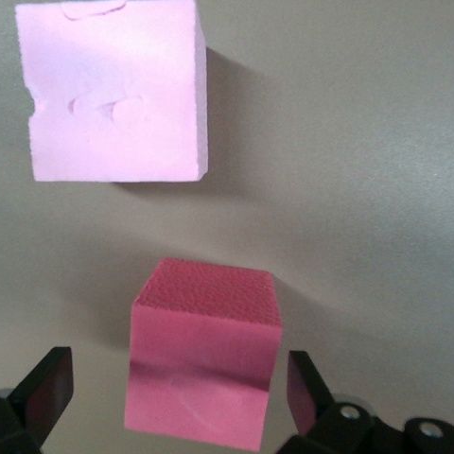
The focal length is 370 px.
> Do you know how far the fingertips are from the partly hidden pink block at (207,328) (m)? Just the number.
0.035
